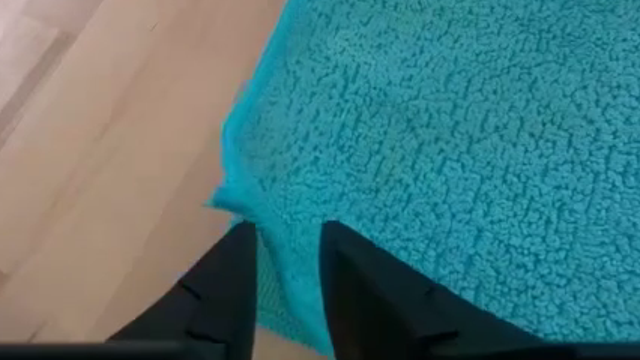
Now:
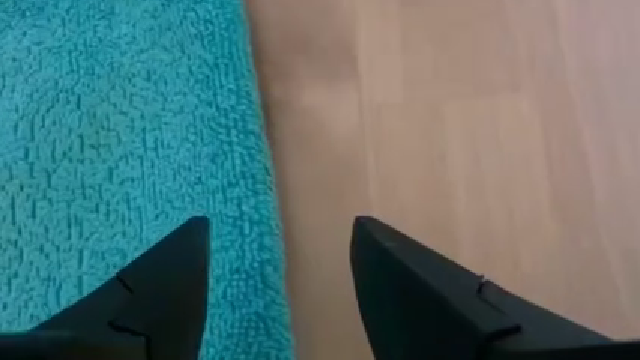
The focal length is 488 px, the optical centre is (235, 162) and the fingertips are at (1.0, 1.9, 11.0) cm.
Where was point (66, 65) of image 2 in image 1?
[533, 42]
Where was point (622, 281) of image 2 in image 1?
out of view
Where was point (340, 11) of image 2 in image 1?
out of view
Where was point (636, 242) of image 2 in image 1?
out of view
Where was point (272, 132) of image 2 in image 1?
out of view
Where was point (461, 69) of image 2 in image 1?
out of view
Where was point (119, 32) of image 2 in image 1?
[616, 34]
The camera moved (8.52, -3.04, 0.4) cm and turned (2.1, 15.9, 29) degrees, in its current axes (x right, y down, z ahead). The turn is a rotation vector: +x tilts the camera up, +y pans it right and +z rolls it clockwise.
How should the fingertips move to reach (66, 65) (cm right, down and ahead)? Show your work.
In image 1: (533, 42)
Lens distortion: small
Without the rotation = (533, 42) rotated by (-2.1, -15.9, -29) degrees = (296, -13)
Shift in x = 296 - 66 = 230 px
Pixels from centre = 296 - 235 = 61 px
Depth = (focal length * move right - pixels from centre * move ahead) / shift = (488 * 8.52 - 61 * 0.4) / 230 = (4157.76 - 24.4) / 230 = 4133.36 / 230 = 18.0 cm
Right of the camera = (x - centre x) * depth / focal length = (66 - 235) * 18.0 / 488 = -6.2 cm
Down from the camera = (y - centre y) * depth / focal length = (65 - 162) * 18.0 / 488 = -3.6 cm
Offset = (right, down, depth) - fingertips = (-6.2, -3.6, 18.0) - (1.0, 1.9, 11.0) = (-7.2, -5.5, 7.0) cm
Between the fingers? no
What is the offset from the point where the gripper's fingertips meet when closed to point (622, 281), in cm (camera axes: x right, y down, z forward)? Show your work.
In image 1: out of view, so can't triangulate
Estimated depth: about 12.0 cm
Right of the camera: about 9.7 cm
Down from the camera: about 3.0 cm
Offset = (right, down, depth) - fingertips = (9.7, 3.0, 12.0) - (1.0, 1.9, 11.0) = (8.7, 1.1, 1.0) cm
Between the fingers? no
